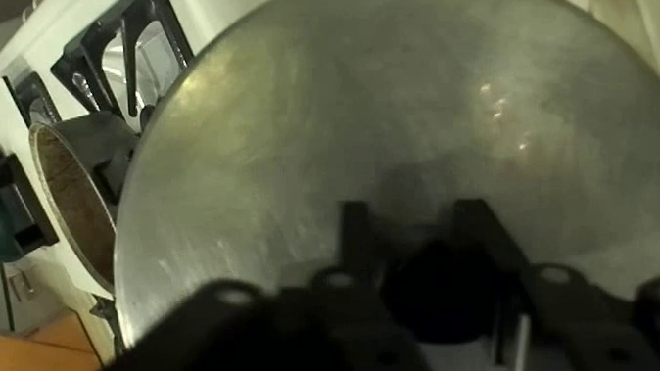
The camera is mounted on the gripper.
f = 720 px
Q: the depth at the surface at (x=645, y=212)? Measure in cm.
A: 16.2 cm.
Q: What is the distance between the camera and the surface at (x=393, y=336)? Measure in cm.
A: 10.1 cm.
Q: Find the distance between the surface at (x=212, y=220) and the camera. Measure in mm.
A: 168 mm.
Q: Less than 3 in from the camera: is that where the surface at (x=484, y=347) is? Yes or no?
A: No.
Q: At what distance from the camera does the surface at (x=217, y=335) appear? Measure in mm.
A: 110 mm.
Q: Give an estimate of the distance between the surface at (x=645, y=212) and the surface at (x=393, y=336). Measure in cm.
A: 8.7 cm.
